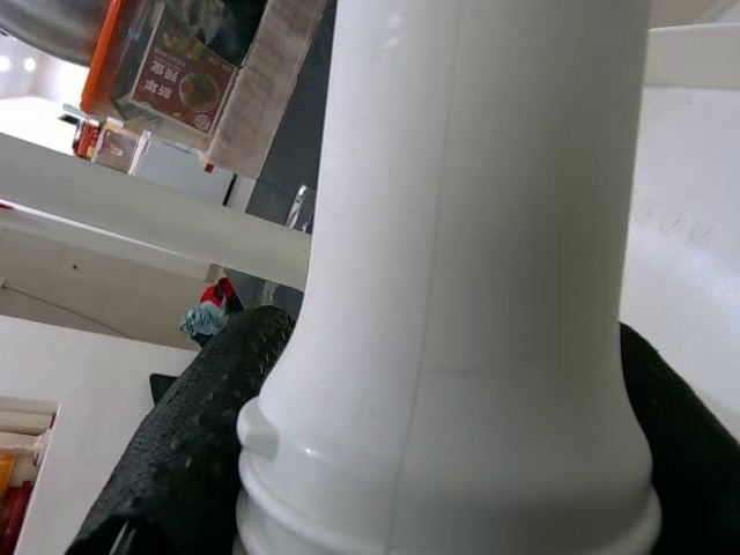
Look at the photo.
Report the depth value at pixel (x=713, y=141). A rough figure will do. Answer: about 16 centimetres
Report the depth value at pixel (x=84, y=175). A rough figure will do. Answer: about 23 centimetres
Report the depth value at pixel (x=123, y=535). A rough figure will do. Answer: about 5 centimetres
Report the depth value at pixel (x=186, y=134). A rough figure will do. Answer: about 104 centimetres
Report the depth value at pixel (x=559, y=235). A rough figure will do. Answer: about 6 centimetres
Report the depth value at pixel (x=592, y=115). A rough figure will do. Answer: about 6 centimetres
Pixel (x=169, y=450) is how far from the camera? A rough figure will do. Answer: about 6 centimetres
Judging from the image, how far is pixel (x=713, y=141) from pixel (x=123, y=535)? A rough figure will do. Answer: about 20 centimetres
